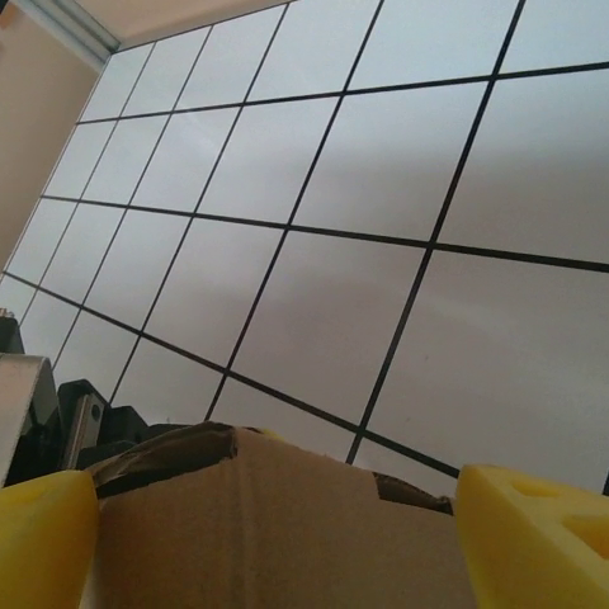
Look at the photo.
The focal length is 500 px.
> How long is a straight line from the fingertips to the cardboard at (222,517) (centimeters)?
1.0
